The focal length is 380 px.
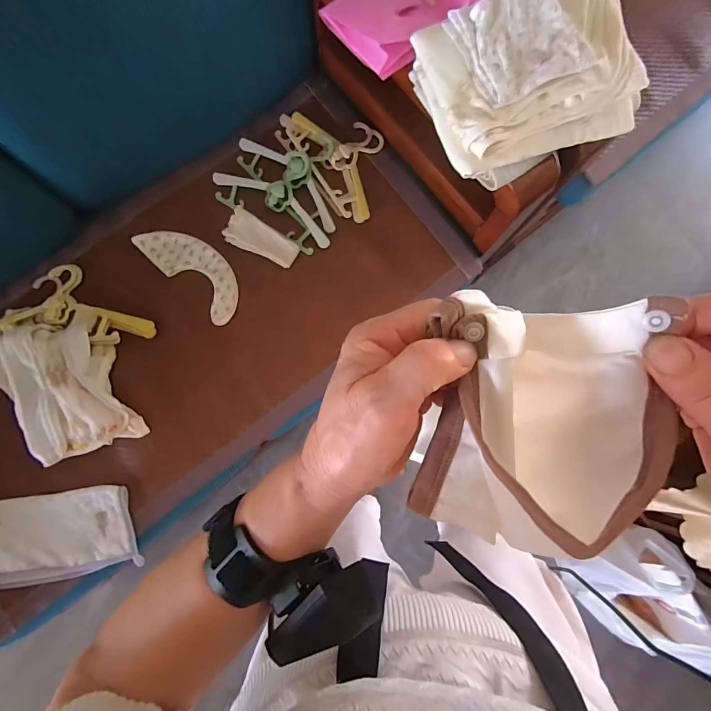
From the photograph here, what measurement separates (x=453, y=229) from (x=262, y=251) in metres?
0.364

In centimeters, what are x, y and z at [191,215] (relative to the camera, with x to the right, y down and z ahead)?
(-29.5, -25.2, 69.1)

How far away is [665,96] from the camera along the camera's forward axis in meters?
0.826

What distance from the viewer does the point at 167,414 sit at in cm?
64.3

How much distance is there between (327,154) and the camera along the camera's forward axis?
2.403ft

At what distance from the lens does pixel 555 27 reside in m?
0.490

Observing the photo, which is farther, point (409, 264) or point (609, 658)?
point (609, 658)

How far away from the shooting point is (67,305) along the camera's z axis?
0.620 metres

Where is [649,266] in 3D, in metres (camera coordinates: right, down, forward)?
(0.862, -0.259, 1.122)

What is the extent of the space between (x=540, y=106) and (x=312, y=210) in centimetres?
39.1

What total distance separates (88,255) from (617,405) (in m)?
0.781

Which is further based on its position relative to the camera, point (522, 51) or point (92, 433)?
point (92, 433)

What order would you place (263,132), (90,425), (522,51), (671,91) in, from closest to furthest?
(522,51)
(90,425)
(263,132)
(671,91)

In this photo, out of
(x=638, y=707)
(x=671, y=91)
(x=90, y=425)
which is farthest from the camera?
(x=638, y=707)

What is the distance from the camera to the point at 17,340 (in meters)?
0.569

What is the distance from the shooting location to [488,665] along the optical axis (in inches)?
10.60

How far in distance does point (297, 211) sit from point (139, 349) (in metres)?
0.366

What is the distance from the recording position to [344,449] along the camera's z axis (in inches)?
6.77

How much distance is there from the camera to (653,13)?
89.7cm

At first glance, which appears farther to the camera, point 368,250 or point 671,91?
point 671,91

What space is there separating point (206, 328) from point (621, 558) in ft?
3.101

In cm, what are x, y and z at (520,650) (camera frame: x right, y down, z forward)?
(12.1, 21.6, 28.0)

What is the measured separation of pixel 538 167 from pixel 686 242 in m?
0.873
